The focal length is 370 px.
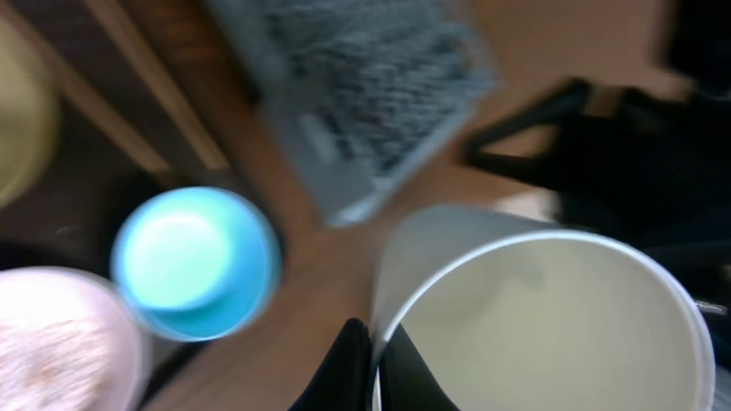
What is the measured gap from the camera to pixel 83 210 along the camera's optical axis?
0.910 feet

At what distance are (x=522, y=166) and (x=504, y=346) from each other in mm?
112

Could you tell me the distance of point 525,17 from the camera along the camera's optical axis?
0.73 metres

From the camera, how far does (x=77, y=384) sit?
239mm

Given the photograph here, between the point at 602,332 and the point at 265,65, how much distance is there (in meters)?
0.37

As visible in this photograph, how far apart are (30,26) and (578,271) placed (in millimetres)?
397

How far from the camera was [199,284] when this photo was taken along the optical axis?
32.2cm

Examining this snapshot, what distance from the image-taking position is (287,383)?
1.210 ft

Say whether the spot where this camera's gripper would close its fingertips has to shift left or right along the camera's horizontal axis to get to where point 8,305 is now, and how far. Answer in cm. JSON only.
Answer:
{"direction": "left", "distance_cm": 21.5}

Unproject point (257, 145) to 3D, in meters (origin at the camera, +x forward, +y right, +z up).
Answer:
(0.412, -0.124, 0.068)

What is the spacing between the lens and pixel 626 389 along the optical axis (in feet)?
0.38

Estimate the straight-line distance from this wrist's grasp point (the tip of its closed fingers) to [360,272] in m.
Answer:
0.39

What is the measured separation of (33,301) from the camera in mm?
229

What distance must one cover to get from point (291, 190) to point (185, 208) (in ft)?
0.44

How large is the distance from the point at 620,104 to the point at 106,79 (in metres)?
0.38

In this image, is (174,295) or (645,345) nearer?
(645,345)

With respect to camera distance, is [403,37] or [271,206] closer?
[271,206]

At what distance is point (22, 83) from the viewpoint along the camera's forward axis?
10.21 inches

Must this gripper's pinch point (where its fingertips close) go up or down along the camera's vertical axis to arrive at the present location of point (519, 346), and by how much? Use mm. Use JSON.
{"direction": "down", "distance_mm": 19}

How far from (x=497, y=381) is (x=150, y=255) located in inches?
10.88

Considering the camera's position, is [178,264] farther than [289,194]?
No

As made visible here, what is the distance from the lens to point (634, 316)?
4.61 inches

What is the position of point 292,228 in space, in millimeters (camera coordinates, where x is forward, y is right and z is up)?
(421, -86, -26)

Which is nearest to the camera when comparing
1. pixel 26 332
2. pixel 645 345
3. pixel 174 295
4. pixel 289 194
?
pixel 645 345

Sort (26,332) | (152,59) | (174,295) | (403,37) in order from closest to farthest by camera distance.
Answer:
(26,332) < (174,295) < (152,59) < (403,37)

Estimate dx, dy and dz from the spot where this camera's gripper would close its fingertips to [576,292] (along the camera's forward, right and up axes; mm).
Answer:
(33, 73, 4)

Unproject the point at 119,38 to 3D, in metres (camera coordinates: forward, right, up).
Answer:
(0.326, -0.222, 0.149)
